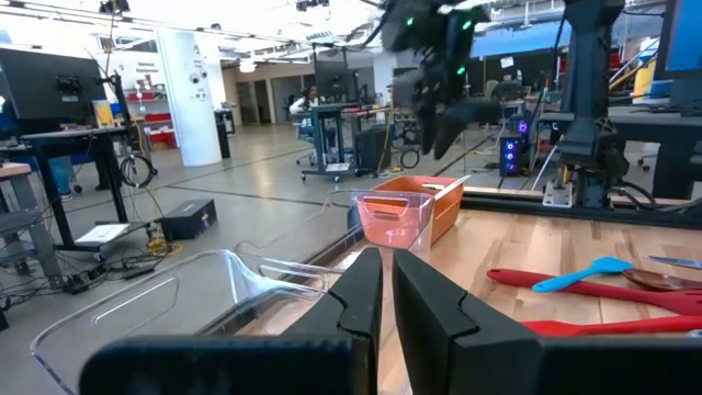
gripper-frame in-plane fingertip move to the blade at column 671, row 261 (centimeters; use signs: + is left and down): [-32.5, 13.2]
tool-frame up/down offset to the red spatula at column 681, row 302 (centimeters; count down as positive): 13.5
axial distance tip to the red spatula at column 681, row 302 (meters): 0.166
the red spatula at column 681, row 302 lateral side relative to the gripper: right
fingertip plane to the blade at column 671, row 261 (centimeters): 23.2
